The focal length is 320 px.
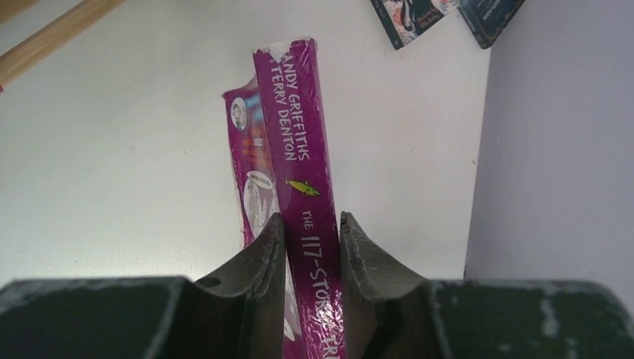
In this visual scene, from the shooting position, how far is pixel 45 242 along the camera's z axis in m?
0.317

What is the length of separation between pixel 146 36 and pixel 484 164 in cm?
59.4

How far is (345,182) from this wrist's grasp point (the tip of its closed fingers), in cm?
33.1

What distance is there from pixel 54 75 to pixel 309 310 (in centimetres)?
34.5

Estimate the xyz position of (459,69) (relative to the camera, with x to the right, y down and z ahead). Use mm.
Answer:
(251, -198, 568)

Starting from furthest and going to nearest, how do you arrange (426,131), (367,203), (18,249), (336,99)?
(426,131) → (367,203) → (336,99) → (18,249)

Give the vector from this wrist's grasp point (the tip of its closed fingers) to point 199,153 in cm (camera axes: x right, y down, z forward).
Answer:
(-13.9, -5.0, 22.9)

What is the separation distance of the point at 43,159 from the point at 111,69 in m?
0.110

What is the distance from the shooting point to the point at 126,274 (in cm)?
35.3

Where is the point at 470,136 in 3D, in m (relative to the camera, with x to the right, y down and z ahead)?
(0.284, -0.083, 0.599)

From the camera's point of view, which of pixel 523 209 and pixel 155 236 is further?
pixel 523 209

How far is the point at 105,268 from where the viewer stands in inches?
13.51

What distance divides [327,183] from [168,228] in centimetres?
30.5

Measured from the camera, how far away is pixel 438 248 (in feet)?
1.925

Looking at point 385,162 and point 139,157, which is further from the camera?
point 385,162

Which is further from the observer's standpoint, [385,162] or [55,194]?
[385,162]

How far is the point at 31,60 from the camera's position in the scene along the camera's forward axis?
0.234 metres

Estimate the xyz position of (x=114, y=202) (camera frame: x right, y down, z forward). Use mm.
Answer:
(-219, 23, 342)

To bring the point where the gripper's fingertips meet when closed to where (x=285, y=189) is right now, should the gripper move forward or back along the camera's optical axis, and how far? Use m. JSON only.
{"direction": "back", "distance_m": 0.020}

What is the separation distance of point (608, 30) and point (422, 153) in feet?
1.100

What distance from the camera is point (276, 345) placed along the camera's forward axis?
86mm

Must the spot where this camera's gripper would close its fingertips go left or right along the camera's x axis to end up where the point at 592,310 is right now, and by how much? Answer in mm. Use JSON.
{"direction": "right", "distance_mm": 29}

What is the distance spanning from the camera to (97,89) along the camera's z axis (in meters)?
0.326

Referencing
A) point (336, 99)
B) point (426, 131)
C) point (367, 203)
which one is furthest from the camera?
point (426, 131)

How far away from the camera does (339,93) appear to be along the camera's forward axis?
1.508 feet

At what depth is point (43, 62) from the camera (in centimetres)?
30.4
